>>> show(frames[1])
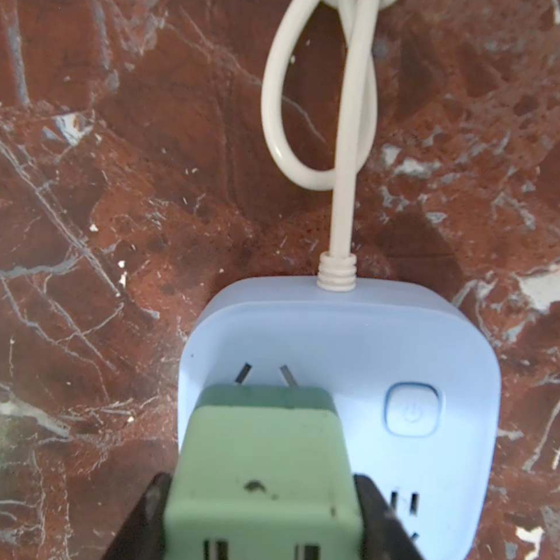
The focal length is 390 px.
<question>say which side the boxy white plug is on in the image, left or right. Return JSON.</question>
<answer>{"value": "right"}</answer>
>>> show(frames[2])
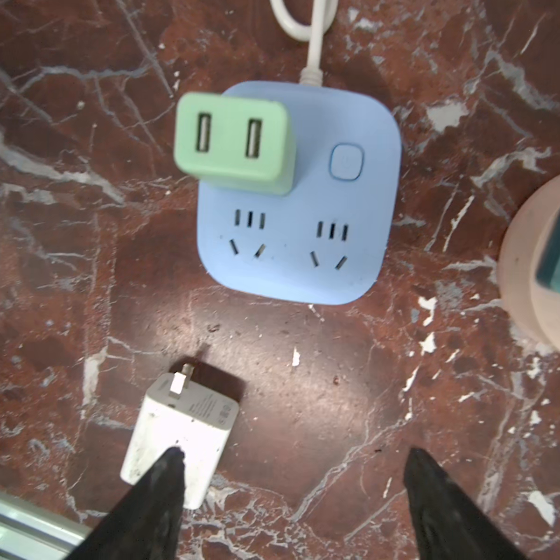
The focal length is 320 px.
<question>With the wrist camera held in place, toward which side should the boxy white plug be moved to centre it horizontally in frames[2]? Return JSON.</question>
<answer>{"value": "right"}</answer>
